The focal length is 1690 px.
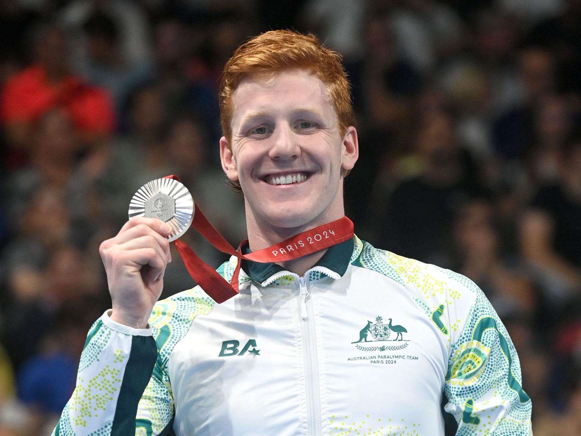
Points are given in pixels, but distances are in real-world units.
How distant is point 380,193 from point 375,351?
25.3 feet

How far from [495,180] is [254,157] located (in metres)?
8.29

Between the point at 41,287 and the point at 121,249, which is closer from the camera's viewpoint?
the point at 121,249

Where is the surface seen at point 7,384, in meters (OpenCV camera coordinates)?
(-1.95, 1.14, 11.58)

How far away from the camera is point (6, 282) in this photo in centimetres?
1246

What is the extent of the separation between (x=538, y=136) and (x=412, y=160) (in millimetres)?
1165

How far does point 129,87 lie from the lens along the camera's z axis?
572 inches

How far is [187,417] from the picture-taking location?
16.4 feet

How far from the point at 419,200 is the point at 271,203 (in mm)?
6906

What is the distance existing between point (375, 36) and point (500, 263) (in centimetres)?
332

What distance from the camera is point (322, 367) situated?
4875 millimetres

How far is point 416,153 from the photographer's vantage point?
13188 millimetres

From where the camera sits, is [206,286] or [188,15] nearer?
[206,286]

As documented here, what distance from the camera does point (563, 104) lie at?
44.9ft

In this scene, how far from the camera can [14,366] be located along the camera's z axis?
38.8ft

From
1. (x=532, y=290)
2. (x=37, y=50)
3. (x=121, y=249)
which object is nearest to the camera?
(x=121, y=249)

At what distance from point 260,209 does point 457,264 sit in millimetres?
6520

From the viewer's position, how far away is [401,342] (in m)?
4.98

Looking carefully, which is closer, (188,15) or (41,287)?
(41,287)

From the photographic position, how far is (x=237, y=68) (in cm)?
529

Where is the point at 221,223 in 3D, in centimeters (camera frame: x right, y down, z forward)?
(-51, 4, 1249)

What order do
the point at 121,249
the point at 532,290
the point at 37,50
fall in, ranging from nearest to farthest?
the point at 121,249 → the point at 532,290 → the point at 37,50

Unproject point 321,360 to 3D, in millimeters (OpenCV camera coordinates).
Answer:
(90, 412, 4898)
